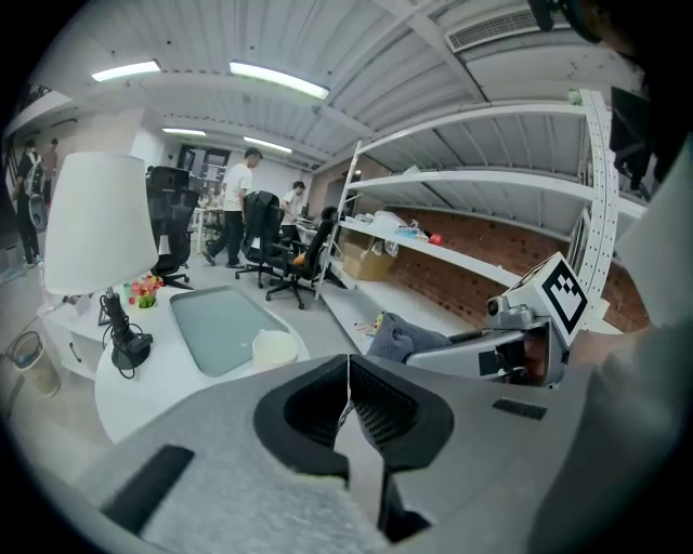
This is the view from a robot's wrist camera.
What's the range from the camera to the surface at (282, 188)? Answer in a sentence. The camera is separated from the surface at (282, 188) by 4.978 meters.
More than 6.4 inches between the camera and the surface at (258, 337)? Yes
